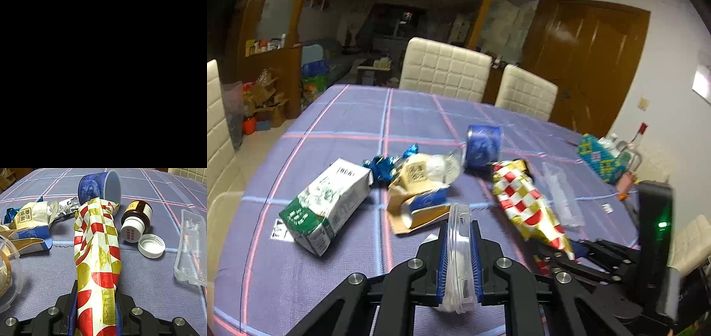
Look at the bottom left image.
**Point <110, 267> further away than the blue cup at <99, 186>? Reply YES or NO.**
NO.

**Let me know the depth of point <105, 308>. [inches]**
3.3 inches.

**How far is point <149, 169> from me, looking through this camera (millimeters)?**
541 millimeters.

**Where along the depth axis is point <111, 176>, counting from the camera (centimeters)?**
19.9 centimeters.

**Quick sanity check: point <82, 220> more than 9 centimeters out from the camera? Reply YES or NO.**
YES.

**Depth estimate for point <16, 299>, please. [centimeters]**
13.5 centimeters.

